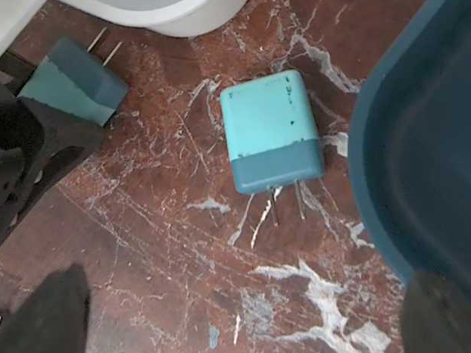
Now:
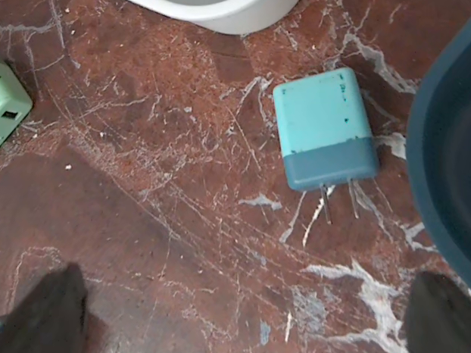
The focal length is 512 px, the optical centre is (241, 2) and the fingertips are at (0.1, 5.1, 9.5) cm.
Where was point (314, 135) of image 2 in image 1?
[262, 138]
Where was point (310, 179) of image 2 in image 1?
[258, 182]
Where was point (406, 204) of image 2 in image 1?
[350, 203]
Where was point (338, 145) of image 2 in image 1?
[284, 148]
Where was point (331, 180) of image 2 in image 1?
[278, 182]
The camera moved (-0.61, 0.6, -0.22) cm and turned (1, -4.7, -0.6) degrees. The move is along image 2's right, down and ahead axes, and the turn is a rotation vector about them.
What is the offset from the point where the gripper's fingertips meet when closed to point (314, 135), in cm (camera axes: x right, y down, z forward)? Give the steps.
Same point in image 1: (262, 138)
Lens distortion: small
Without the rotation = (262, 138) rotated by (-1, 4.7, 0.6) degrees = (303, 149)
Parallax in y = 149 − 135 = 14 px
Pixels from centre = 149 − 2 = 147 px
Depth = (focal length × move down − pixels from centre × move ahead) ÷ parallax = (512 × 0.6 − 147 × (-0.22)) ÷ 14 = (307.2 − (-32.34)) ÷ 14 = 339.54 ÷ 14 = 24.3 cm
Right of the camera ≈ 3.5 cm
Down from the camera ≈ 5.9 cm
From the fingertips = (right, down, depth) − fingertips = (3.5, 5.9, 24.3) − (0.1, 5.1, 9.5) = (3.4, 0.8, 14.8) cm
Between the fingers? no
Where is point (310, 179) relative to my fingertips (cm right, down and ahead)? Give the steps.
Same point in image 1: (258, 182)
Lens distortion: small
Without the rotation = (258, 182) rotated by (-1, 4.7, 0.6) degrees = (299, 194)
Parallax in y = 194 − 179 = 15 px
Pixels from centre = 194 − 2 = 192 px
Depth = (focal length × move down − pixels from centre × move ahead) ÷ parallax = (512 × 0.6 − 192 × (-0.22)) ÷ 15 = (307.2 − (-42.24)) ÷ 15 = 349.44 ÷ 15 = 23.3 cm
Right of the camera ≈ 3.2 cm
Down from the camera ≈ 7.5 cm
From the fingertips = (right, down, depth) − fingertips = (3.2, 7.5, 23.3) − (0.1, 5.1, 9.5) = (3.1, 2.4, 13.8) cm
Between the fingers? no
